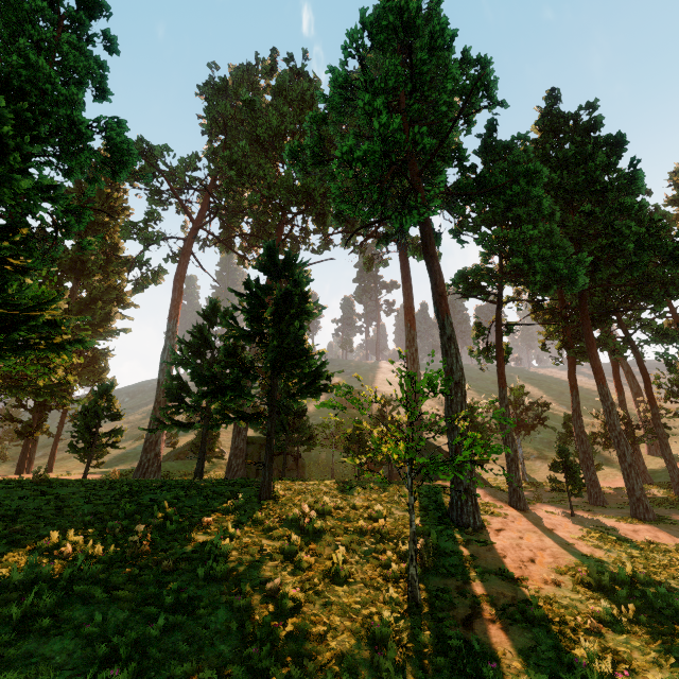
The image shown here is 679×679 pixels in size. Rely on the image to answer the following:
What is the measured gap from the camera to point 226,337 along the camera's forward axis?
52.6 ft

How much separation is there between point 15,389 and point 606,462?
168 feet

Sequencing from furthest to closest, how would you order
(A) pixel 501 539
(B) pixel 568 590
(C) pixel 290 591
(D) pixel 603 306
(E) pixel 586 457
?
(D) pixel 603 306, (E) pixel 586 457, (A) pixel 501 539, (B) pixel 568 590, (C) pixel 290 591

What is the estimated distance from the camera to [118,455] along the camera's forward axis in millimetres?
44219

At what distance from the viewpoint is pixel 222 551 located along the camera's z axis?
848cm

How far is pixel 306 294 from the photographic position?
1418 centimetres

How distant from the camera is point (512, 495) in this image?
55.8 feet

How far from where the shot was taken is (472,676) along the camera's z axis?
5383 mm

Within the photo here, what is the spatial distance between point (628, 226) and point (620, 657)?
23.6m

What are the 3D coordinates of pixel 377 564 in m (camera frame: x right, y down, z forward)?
(1.03, 6.14, 9.24)

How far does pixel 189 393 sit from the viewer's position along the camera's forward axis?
2075 cm

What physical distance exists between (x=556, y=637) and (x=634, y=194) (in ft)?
93.7

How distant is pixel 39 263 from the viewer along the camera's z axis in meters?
13.7

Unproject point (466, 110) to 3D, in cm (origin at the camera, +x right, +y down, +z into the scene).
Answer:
(827, -1491, 2214)

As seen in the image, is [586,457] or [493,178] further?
[586,457]

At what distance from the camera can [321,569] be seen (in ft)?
28.4

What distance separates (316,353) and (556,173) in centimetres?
2278

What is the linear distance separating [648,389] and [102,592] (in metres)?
34.0

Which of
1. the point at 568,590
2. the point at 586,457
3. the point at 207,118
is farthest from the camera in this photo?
the point at 207,118

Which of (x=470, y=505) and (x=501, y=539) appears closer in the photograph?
(x=501, y=539)

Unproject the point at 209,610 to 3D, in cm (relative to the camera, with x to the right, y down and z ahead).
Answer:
(-249, 519, 650)

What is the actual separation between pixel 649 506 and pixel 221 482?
2270 cm

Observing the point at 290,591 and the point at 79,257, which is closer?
the point at 290,591
